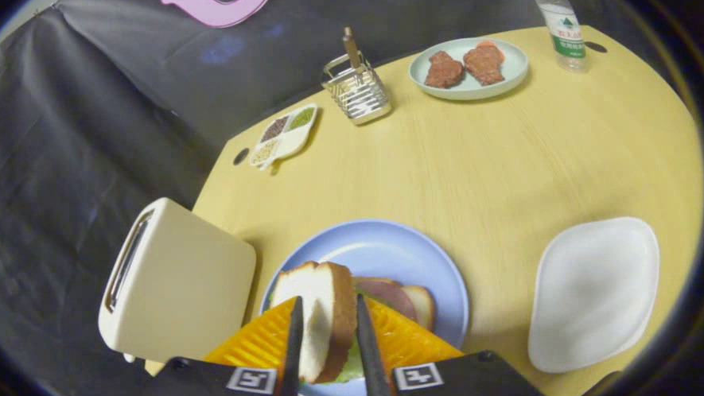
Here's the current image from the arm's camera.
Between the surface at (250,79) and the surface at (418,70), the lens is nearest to the surface at (418,70).
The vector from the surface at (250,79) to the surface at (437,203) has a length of 675 mm.
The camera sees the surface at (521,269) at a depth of 185 mm.
